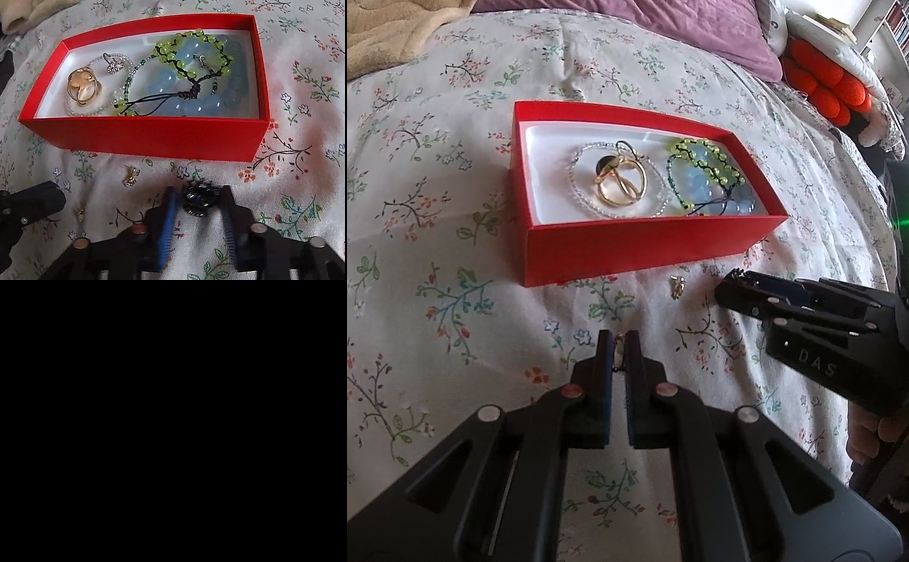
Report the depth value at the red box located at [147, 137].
I'd say 113 millimetres.

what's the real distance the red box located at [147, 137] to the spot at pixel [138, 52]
77 millimetres

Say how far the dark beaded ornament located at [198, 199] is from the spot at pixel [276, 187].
~53 millimetres

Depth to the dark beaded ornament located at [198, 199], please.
The camera is 114 millimetres from the dark beaded ornament located at [198, 199].

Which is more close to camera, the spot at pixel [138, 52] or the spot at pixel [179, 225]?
The spot at pixel [179, 225] is in front.

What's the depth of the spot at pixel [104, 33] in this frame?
It's about 149 millimetres away.

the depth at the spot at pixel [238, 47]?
It's roughly 118 millimetres from the lens.

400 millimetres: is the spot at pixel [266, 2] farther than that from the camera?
no

